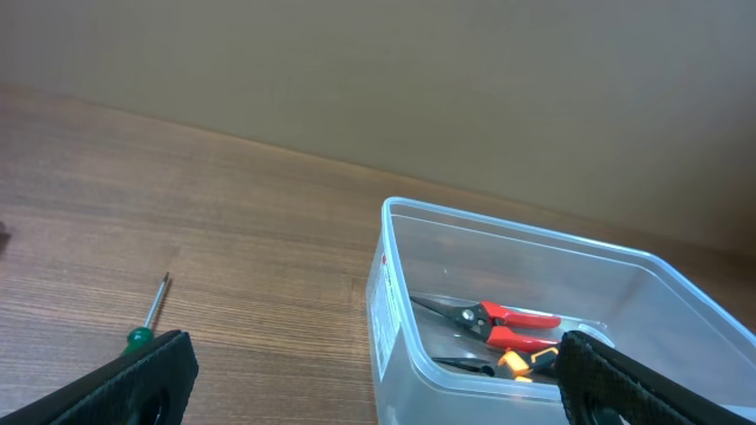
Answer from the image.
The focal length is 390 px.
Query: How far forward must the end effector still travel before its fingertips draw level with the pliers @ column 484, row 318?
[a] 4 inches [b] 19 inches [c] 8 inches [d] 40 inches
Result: [c] 8 inches
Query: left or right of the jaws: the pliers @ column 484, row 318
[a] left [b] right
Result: [b] right
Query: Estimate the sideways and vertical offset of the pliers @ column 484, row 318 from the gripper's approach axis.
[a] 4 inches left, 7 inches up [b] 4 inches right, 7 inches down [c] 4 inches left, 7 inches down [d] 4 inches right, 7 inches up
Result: [b] 4 inches right, 7 inches down
